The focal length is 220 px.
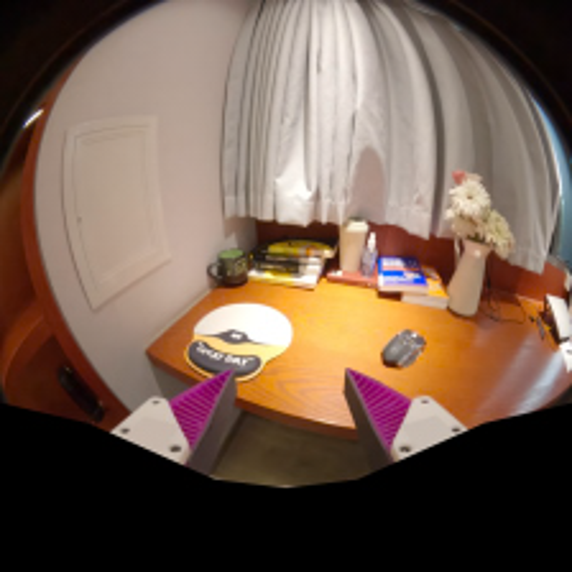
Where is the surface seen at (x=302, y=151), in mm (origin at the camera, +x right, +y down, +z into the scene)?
(43, -358, 523)

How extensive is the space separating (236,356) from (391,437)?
37.6 cm

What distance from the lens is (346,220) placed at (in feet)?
2.009

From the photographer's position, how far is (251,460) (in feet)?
2.731

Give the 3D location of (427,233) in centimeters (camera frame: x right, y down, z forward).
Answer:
(38.2, -14.0, 50.5)

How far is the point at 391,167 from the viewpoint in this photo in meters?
0.585

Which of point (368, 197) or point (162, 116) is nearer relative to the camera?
point (162, 116)

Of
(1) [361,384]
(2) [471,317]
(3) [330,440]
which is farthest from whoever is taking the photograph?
(3) [330,440]

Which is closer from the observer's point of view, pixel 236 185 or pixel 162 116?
pixel 162 116

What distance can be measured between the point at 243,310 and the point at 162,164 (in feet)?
1.374

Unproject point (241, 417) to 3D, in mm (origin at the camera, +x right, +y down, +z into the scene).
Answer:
(-245, 716, 1040)

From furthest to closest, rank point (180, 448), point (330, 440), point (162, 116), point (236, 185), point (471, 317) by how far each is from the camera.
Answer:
point (330, 440)
point (236, 185)
point (471, 317)
point (162, 116)
point (180, 448)

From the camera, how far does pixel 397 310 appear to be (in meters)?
0.548

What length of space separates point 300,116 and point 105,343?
0.726 meters

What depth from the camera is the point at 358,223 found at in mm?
616

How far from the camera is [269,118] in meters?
0.482

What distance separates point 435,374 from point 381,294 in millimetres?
310

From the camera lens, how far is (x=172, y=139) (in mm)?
391

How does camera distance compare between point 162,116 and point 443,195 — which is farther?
point 443,195

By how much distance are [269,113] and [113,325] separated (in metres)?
0.646

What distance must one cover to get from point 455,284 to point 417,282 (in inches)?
5.02

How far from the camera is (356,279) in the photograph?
655mm

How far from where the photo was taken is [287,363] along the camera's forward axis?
0.412m
